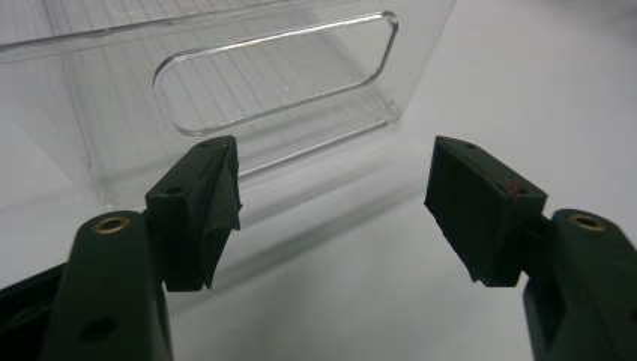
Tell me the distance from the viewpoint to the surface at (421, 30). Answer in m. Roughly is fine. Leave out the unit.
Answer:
0.13
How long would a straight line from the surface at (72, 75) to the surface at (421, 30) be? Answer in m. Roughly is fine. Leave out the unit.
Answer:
0.12
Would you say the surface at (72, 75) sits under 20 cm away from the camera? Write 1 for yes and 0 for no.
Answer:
1
